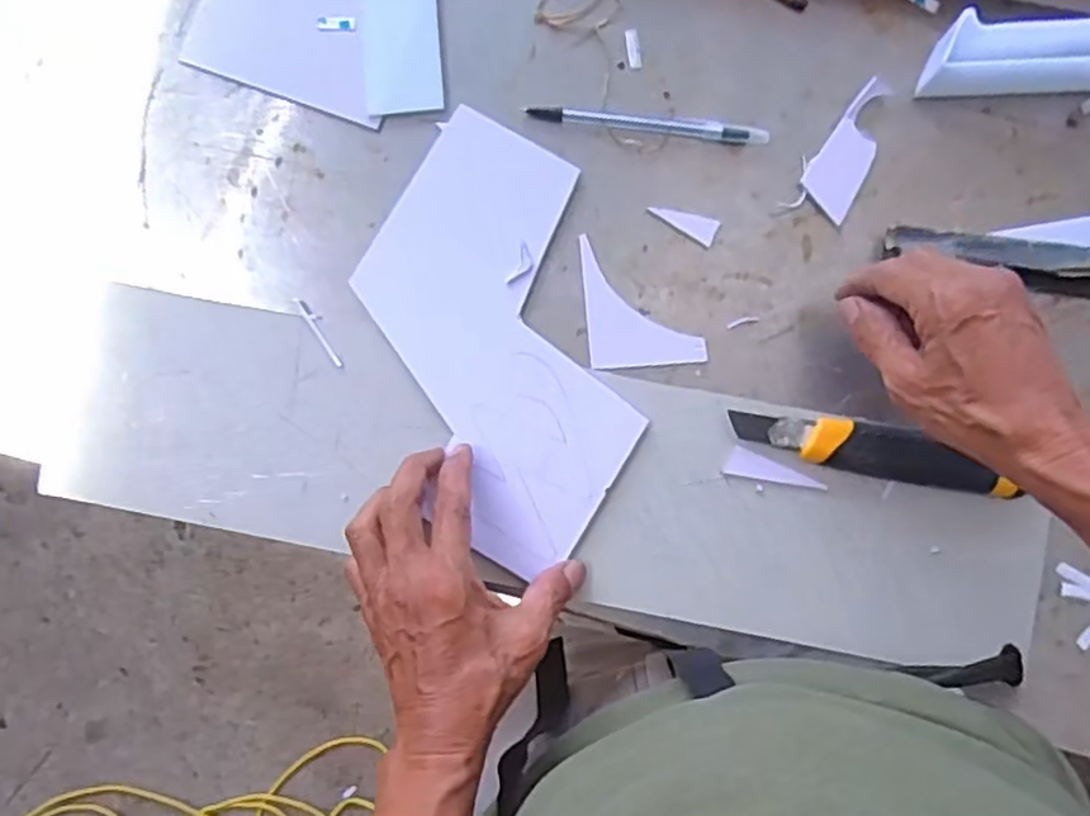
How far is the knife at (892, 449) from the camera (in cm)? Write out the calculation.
Opposite edges: (730, 425), (1015, 484)
Physical size across the line of sight: about 17.1 cm
Size in the image = sqrt((1015 - 730)^2 + (484 - 425)^2) = 291 px
Focal length: about 810 px
Distance from the camera = focal length * physical size / size in the image = 810 * 17.1 / 291 = 47.6 cm
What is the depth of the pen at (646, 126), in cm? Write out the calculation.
Opposite edges: (522, 109), (769, 138)
Physical size across the line of sight: about 15.6 cm
Size in the image = sqrt((769 - 522)^2 + (138 - 109)^2) = 249 px
Distance from the camera = focal length * physical size / size in the image = 810 * 15.6 / 249 = 50.7 cm
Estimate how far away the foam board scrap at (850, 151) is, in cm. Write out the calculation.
Opposite edges: (880, 82), (817, 206)
Physical size across the line of sight: about 8.6 cm
Size in the image = sqrt((880 - 817)^2 + (206 - 82)^2) = 139 px
Distance from the camera = focal length * physical size / size in the image = 810 * 8.6 / 139 = 50.1 cm
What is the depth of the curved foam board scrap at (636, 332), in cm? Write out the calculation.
Opposite edges: (589, 242), (590, 365)
Physical size across the line of sight: about 7.6 cm
Size in the image = sqrt((590 - 589)^2 + (365 - 242)^2) = 123 px
Distance from the camera = focal length * physical size / size in the image = 810 * 7.6 / 123 = 50.0 cm
